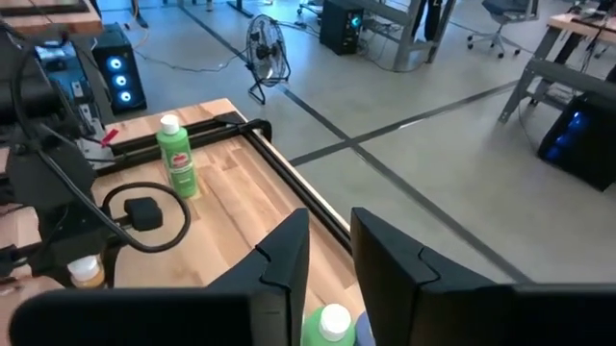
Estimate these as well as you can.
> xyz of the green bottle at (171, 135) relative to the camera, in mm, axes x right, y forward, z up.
[-226, 523, 61]
